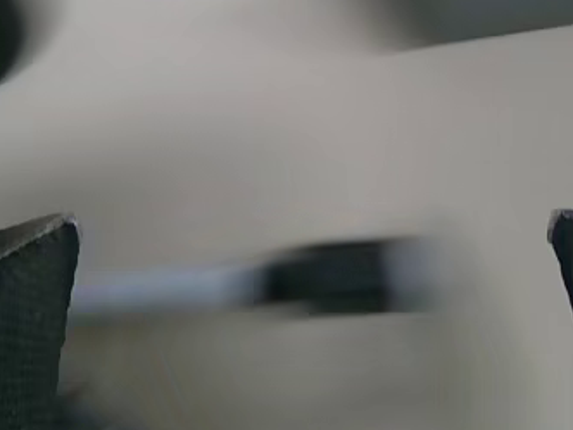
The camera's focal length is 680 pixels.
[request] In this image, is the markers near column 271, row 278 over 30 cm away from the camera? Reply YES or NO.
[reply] NO
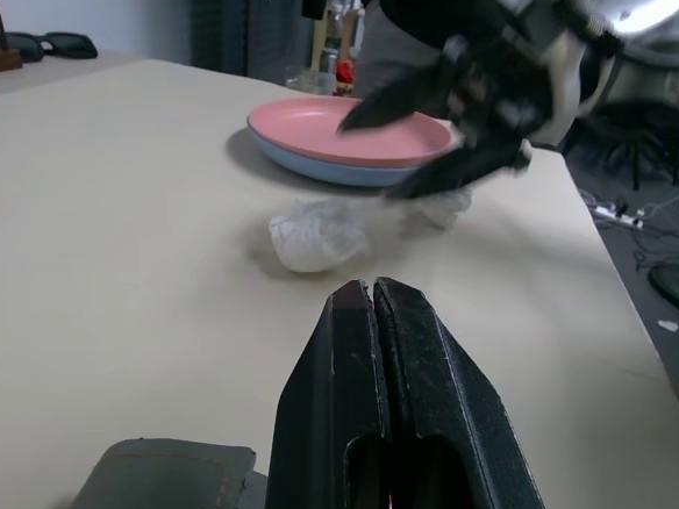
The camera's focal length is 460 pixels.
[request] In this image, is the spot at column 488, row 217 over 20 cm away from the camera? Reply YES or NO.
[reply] YES
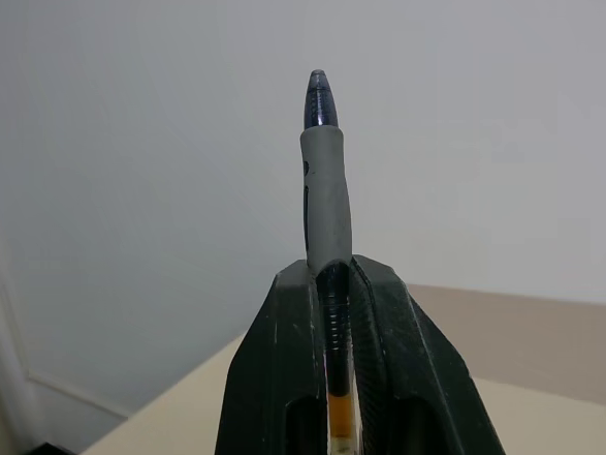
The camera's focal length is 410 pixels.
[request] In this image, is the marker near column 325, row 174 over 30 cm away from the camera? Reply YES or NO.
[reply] NO
